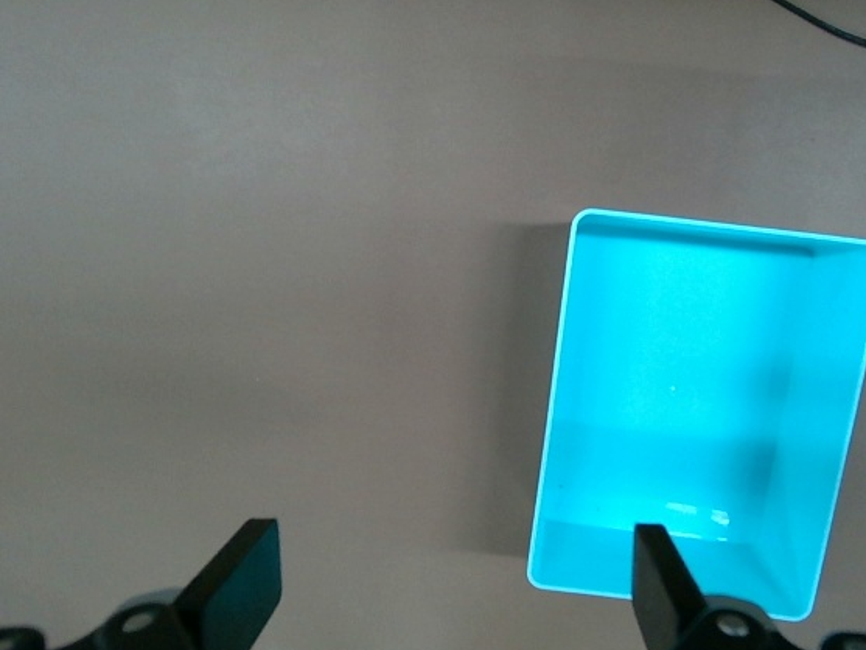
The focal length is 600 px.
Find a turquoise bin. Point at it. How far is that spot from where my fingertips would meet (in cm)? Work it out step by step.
Where the fingertips would meet: at (461, 534), depth: about 16.4 cm
Turquoise bin: at (712, 342), depth: about 54.0 cm
Ahead = object depth - fingertip depth = 54.0 - 16.4 = 37.6 cm
Right of the fingertips: about 20.1 cm
Down from the fingertips: about -3.5 cm
Total distance = sqrt(ahead^2 + right^2 + down^2) = sqrt(37.6^2 + 20.1^2 + (-3.5)^2) = 42.8 cm
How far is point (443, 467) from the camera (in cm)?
57.5
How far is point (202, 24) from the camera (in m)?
0.528
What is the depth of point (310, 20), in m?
0.523
